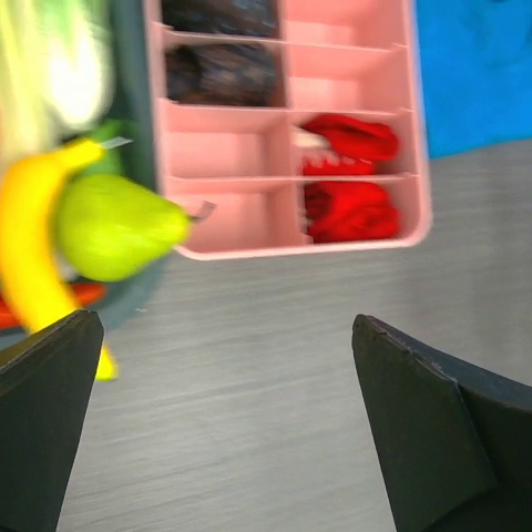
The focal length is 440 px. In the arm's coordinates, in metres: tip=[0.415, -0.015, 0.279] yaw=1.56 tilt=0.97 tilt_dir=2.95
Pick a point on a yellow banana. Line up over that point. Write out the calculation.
Yellow banana: pixel (28, 279)
Where the gripper would land: (154, 308)
Error right in the picture: about -0.087 m
Error up in the picture: about 0.020 m
Picture right, in the arm's axes = (cos(yaw), sin(yaw)) = (cos(1.56), sin(1.56)) = (0.011, 1.000)
Picture up, in the arm's axes = (-sin(yaw), cos(yaw)) = (-1.000, 0.011)
Move = error right * picture right + error up * picture up = -0.087 * (0.011, 1.000) + 0.020 * (-1.000, 0.011) = (-0.021, -0.087) m
Goal = tip + move = (0.415, -0.015) + (-0.021, -0.087) = (0.394, -0.102) m
Length of the move = sqrt((-0.021)^2 + (-0.087)^2) = 0.089 m
Already lined up (within 0.02 m)? 0.089 >= 0.02, so no
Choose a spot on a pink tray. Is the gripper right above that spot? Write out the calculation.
Pink tray: pixel (346, 54)
Where the gripper would land: (154, 308)
Error right in the picture: about 0.168 m
Error up in the picture: about 0.236 m
Picture right, in the arm's axes = (cos(yaw), sin(yaw)) = (cos(1.56), sin(1.56)) = (0.011, 1.000)
Picture up, in the arm's axes = (-sin(yaw), cos(yaw)) = (-1.000, 0.011)
Move = error right * picture right + error up * picture up = 0.168 * (0.011, 1.000) + 0.236 * (-1.000, 0.011) = (-0.234, 0.171) m
Goal = tip + move = (0.415, -0.015) + (-0.234, 0.171) = (0.181, 0.156) m
Length of the move = sqrt((-0.234)^2 + 0.171^2) = 0.290 m
Lined up (within 0.02 m)? 0.290 >= 0.02, so no
